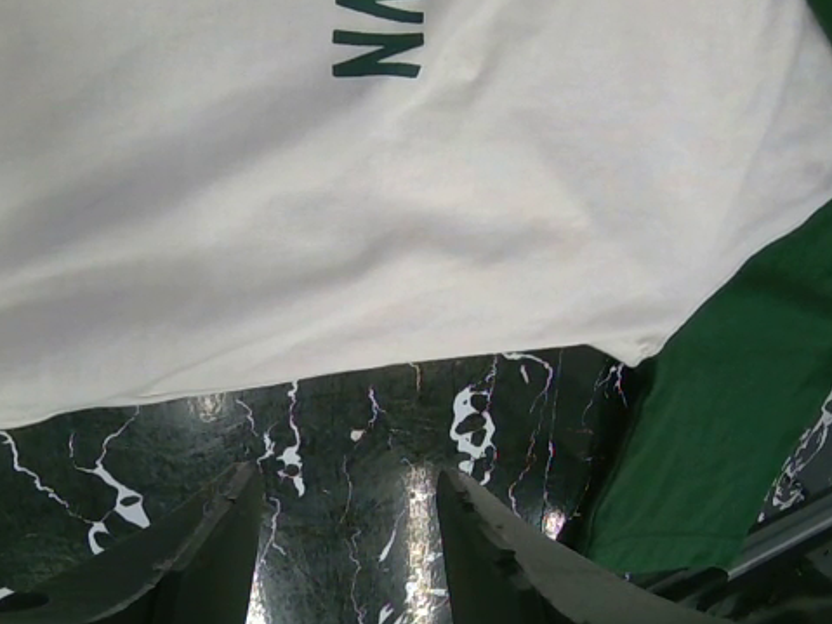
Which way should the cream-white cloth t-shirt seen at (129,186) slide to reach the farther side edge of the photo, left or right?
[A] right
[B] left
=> [A] right
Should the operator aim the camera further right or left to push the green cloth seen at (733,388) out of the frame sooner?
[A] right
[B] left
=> [B] left
